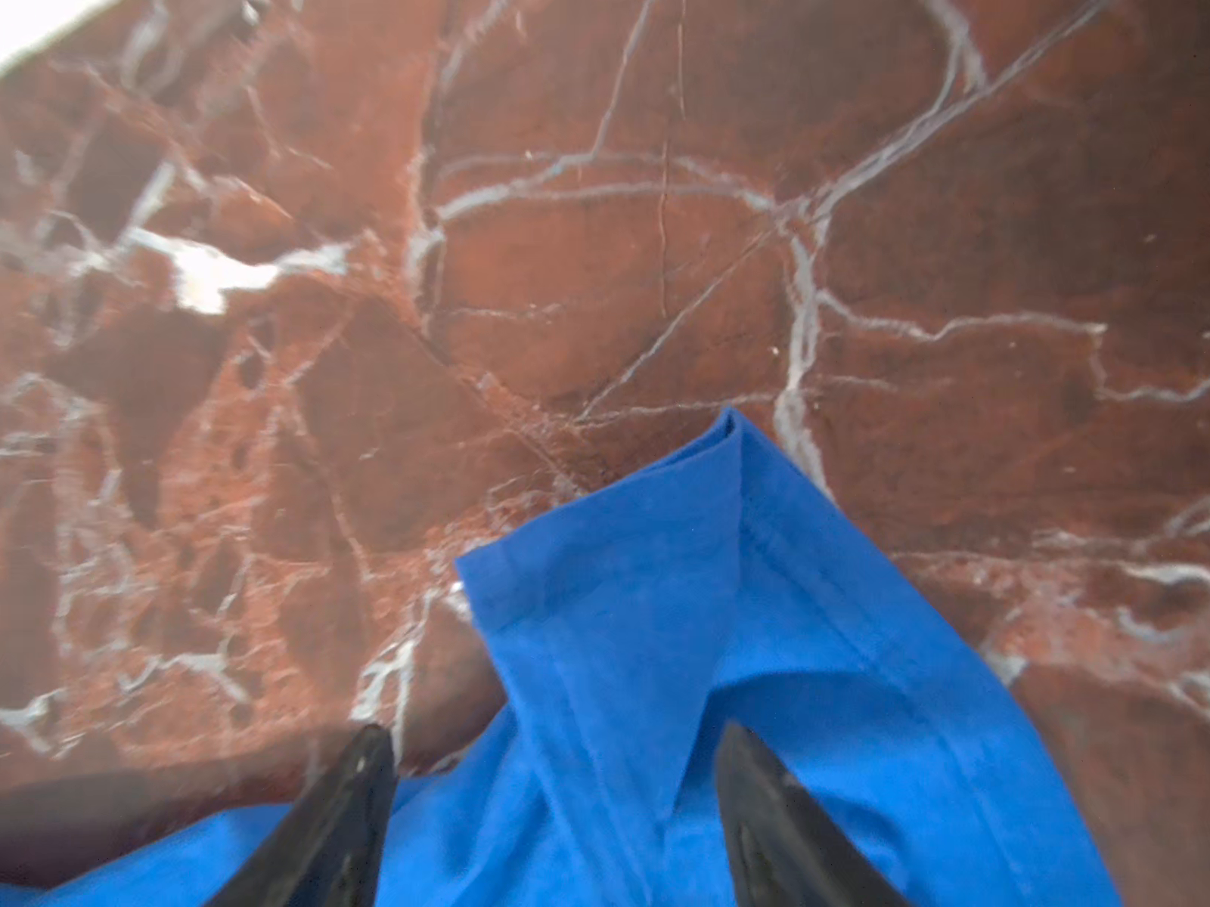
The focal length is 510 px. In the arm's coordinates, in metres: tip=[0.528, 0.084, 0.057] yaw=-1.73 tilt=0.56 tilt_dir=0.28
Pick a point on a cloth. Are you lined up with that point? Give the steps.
Cloth: at (756, 647)
Where the gripper would land: (587, 662)
Gap right in the picture ≈ 0.042 m
Gap up in the picture ≈ 0.009 m
Picture right, in the arm's axes = (cos(yaw), sin(yaw)) = (cos(-1.73), sin(-1.73)) = (-0.159, -0.987)
Picture up, in the arm's axes = (-sin(yaw), cos(yaw)) = (0.987, -0.159)
Move = gap right × picture right + gap up × picture up = 0.042 × (-0.159, -0.987) + 0.009 × (0.987, -0.159) = (0.002, -0.043) m
New position = tip + move = (0.528, 0.084) + (0.002, -0.043) = (0.530, 0.041) m
Distance to move = √(0.002² + (-0.043)²) = 0.043 m
Lined up (within 0.02 m)? 0.043 ≥ 0.02, so no
